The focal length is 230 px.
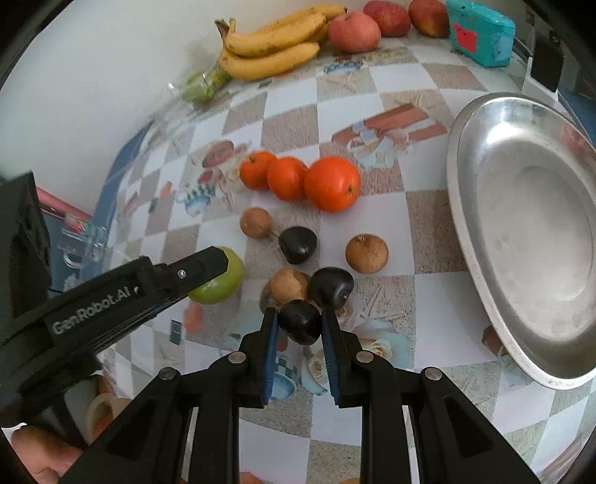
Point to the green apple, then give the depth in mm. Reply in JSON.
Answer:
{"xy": [220, 283], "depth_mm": 145}

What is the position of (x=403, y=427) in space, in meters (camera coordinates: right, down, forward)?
(0.029, 0.046, 0.044)

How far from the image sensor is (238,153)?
0.23 m

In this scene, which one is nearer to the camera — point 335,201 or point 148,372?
point 335,201

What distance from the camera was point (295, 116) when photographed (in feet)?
0.69

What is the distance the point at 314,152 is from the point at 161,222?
8.55 inches

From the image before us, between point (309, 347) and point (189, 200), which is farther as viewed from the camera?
point (189, 200)

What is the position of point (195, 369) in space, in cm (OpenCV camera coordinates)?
(-9.7, 10.8, 18.3)

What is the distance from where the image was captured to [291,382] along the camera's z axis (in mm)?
146

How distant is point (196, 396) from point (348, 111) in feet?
0.79

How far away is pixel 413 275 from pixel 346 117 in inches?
6.13

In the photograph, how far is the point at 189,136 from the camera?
0.977 ft

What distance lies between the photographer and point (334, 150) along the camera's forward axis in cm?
18.3

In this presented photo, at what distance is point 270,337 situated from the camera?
9.3 centimetres

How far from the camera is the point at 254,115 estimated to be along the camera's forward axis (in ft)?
0.79

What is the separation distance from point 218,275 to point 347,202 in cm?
9.6

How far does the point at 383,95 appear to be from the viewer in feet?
0.58

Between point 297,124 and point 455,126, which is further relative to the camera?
point 297,124
